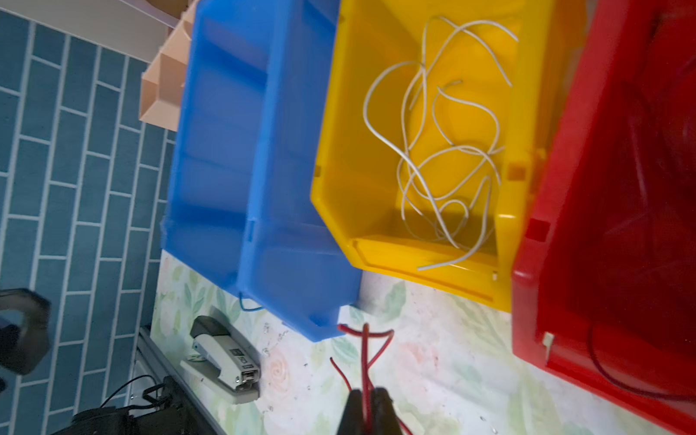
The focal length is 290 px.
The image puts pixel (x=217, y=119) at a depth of 11.0 in.
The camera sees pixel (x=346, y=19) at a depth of 7.2 in.
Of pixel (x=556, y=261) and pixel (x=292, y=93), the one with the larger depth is pixel (x=292, y=93).
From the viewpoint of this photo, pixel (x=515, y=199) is 4.2 in away.
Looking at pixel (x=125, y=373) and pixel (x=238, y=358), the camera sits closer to pixel (x=238, y=358).
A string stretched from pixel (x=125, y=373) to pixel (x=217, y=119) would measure 25.0 in.
